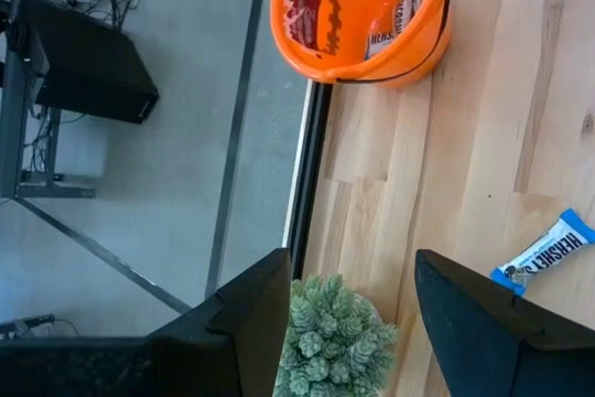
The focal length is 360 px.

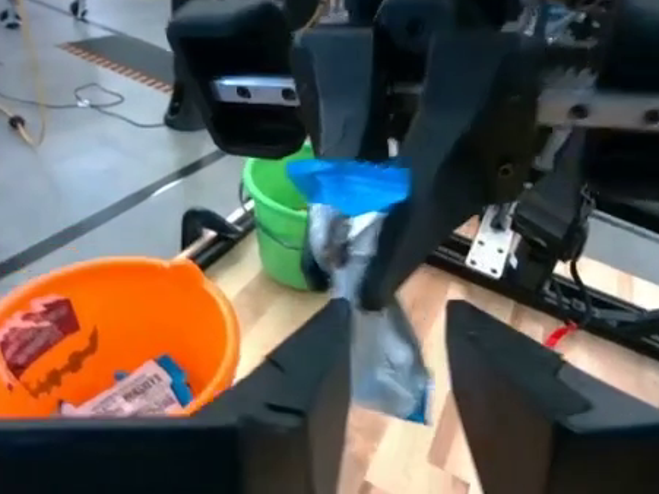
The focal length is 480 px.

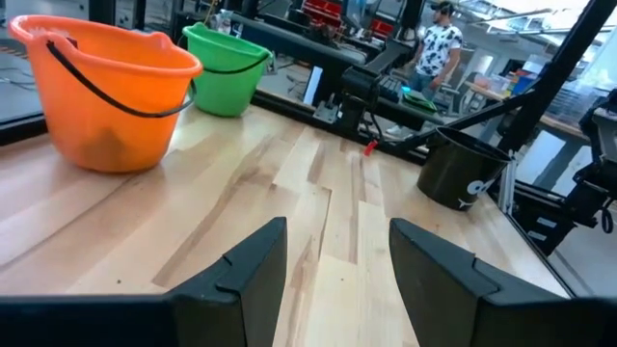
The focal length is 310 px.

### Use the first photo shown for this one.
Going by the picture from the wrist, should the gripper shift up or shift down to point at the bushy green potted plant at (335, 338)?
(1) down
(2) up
1

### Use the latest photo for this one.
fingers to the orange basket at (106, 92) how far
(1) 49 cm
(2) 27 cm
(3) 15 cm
2

